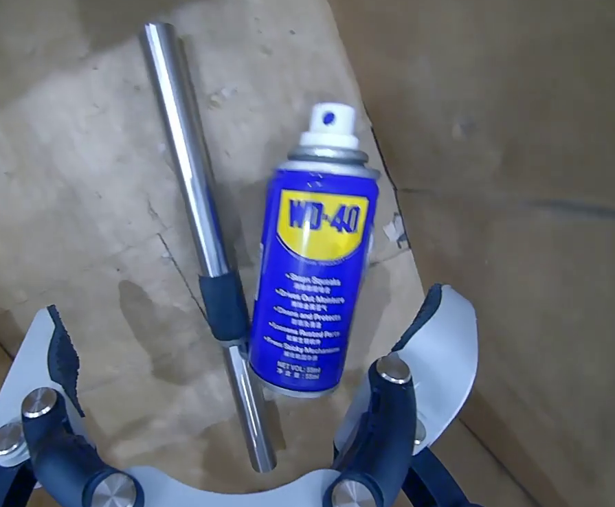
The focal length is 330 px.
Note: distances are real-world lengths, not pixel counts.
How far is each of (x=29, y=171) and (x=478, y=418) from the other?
0.25 m

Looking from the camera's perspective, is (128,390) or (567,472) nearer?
(567,472)

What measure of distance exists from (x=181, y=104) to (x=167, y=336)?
0.12 metres

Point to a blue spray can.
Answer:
[314,252]

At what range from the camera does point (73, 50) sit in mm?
128

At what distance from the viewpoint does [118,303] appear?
0.16 meters

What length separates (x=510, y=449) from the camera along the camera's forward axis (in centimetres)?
15.5

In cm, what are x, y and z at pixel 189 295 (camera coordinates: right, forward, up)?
(-6.3, 16.6, -2.2)

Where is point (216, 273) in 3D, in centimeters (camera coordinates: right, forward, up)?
(-4.4, 15.0, -1.0)

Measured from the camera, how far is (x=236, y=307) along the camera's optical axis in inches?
6.13

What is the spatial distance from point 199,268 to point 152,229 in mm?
30

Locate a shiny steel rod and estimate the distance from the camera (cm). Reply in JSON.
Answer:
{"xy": [189, 176], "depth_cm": 14.1}

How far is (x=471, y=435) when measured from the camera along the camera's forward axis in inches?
7.54

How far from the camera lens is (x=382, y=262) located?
0.18 metres

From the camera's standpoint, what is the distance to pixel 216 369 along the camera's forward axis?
0.590ft

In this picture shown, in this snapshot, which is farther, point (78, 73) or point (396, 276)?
point (396, 276)

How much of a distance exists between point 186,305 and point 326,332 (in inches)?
3.12

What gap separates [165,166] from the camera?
0.15 m
